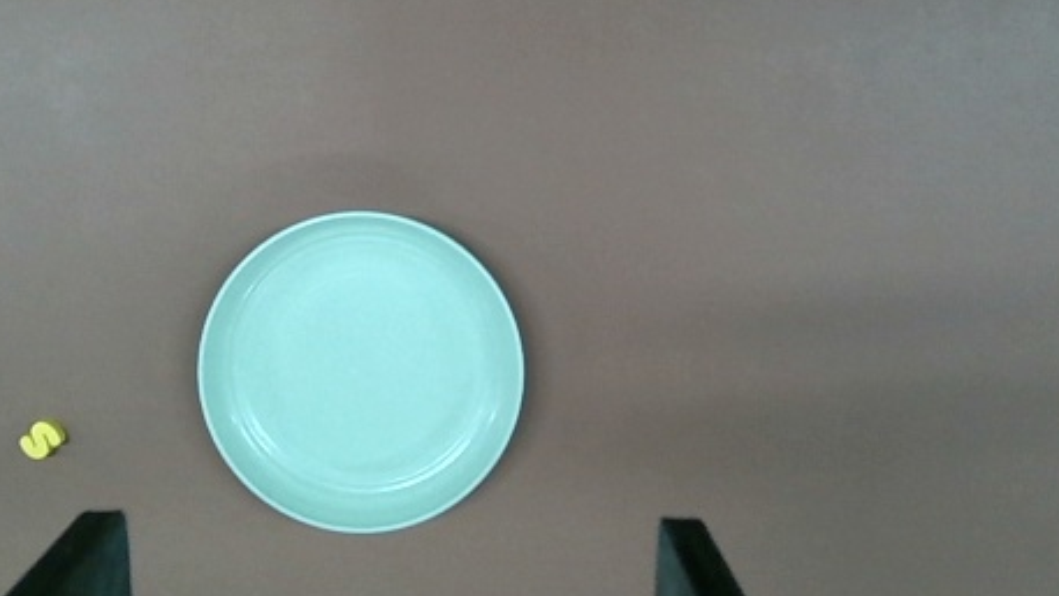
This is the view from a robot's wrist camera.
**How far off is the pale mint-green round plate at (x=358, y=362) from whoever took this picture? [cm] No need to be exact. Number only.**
57

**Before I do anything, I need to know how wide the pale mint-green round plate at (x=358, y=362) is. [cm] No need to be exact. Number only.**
20

